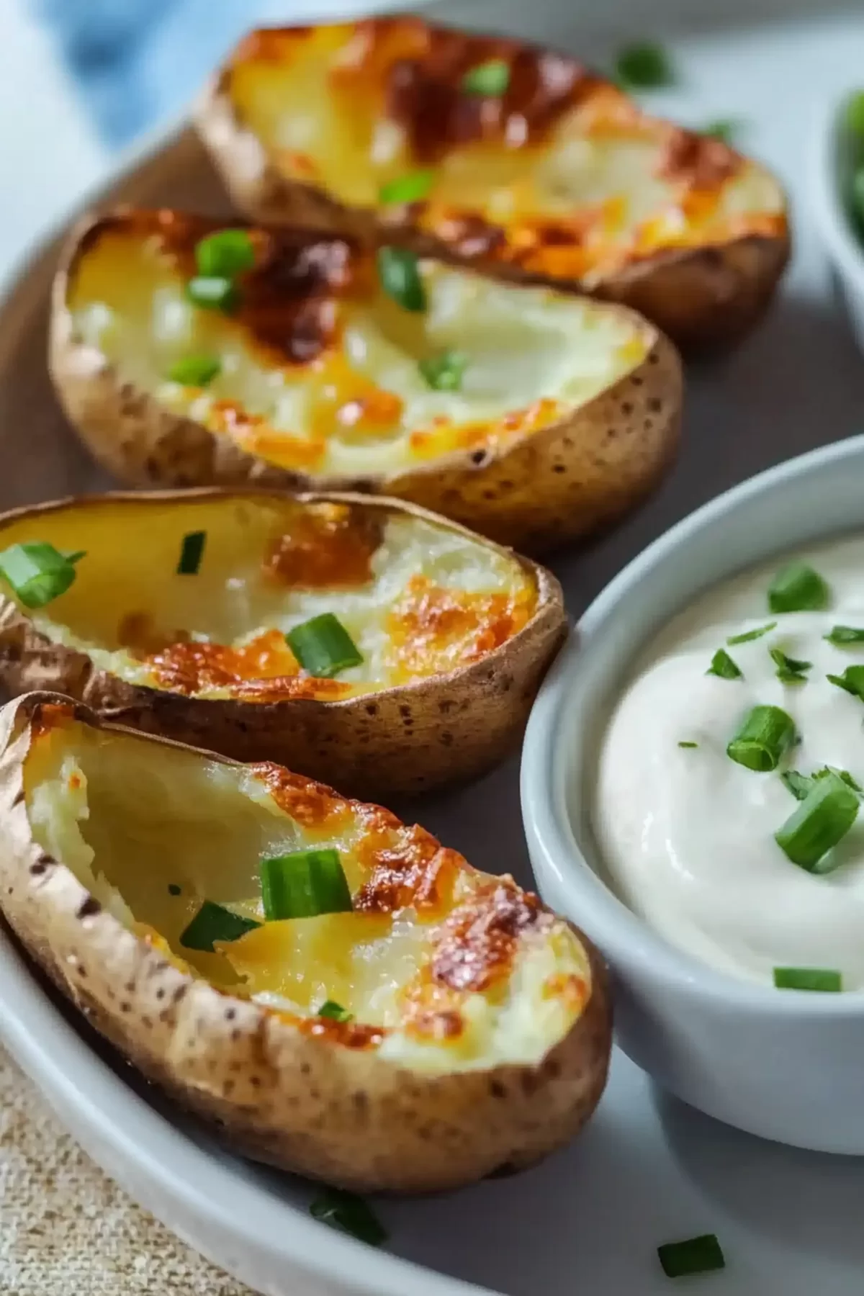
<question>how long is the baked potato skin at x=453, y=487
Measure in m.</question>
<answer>0.099 m</answer>
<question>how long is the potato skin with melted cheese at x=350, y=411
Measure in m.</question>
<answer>0.106 m</answer>
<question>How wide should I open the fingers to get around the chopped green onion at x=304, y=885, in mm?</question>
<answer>9 mm</answer>
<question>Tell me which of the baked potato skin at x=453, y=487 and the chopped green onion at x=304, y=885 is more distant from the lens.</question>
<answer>the baked potato skin</answer>
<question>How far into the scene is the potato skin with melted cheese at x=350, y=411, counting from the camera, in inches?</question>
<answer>16.1 in</answer>
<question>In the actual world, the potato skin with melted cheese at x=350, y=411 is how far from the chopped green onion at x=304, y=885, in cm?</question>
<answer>10.1 cm</answer>
